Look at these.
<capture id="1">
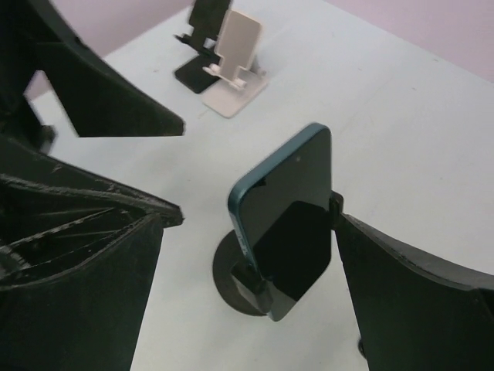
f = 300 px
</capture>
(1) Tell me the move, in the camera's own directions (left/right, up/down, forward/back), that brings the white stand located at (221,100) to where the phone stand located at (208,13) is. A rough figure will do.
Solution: Left by 17 millimeters; up by 122 millimeters; back by 42 millimeters
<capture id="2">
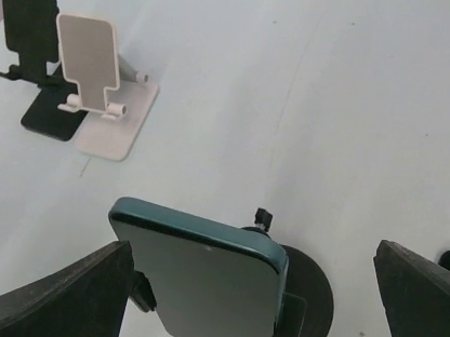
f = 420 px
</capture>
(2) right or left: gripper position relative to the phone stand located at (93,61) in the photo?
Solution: Right
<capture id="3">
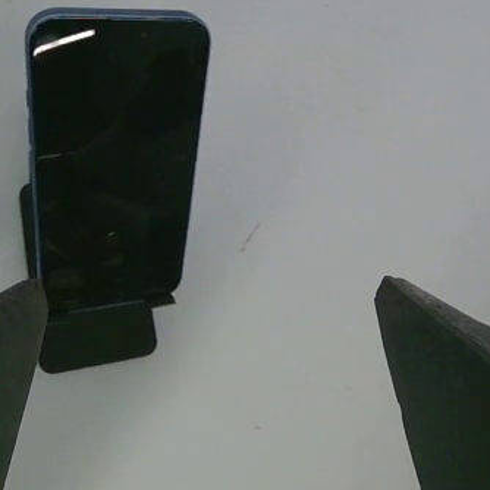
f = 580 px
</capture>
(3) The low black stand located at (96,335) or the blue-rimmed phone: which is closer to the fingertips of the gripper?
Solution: The blue-rimmed phone
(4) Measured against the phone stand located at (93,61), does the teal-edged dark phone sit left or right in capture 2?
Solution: Right
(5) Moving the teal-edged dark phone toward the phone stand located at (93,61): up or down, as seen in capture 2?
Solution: Up
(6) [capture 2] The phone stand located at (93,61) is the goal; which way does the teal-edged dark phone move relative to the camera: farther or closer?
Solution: Farther
